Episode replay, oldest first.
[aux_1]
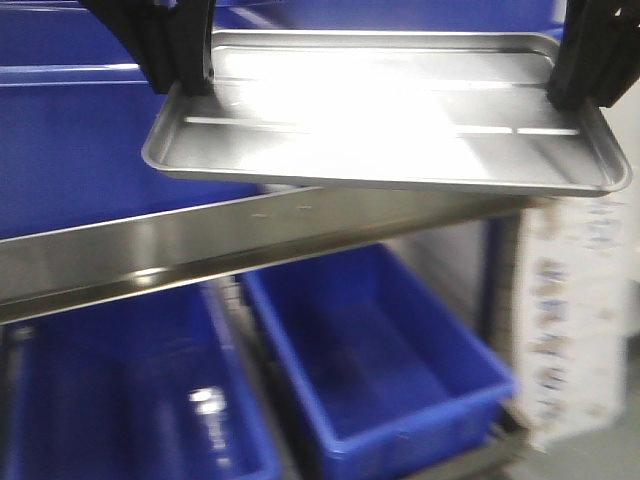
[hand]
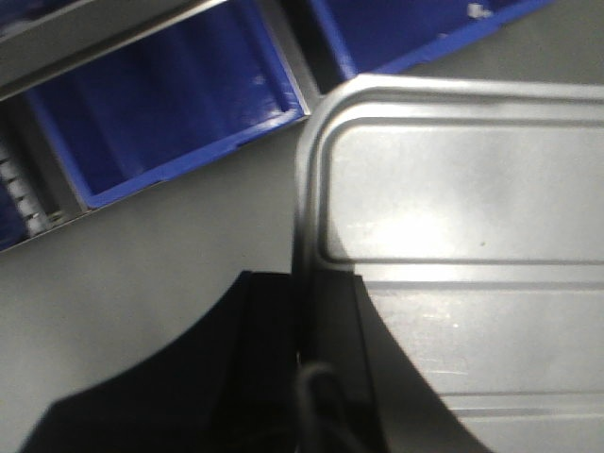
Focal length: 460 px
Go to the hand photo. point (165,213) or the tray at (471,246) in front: The tray at (471,246)
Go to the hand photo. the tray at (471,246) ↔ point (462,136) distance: 0.03 m
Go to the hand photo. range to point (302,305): 0.11 m
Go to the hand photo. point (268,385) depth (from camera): 0.08 m
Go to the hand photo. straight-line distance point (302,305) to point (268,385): 0.03 m
